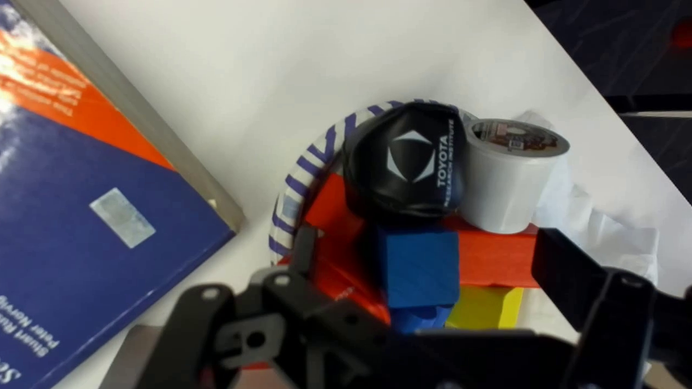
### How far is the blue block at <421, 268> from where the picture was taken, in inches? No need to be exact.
7 inches

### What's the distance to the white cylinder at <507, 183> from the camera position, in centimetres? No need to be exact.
19 centimetres

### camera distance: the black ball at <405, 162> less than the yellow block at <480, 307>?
yes

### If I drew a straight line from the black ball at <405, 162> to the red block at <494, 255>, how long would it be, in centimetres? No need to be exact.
8 centimetres

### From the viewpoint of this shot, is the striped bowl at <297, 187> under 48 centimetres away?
yes

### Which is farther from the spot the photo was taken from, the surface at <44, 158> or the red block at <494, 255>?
the red block at <494, 255>

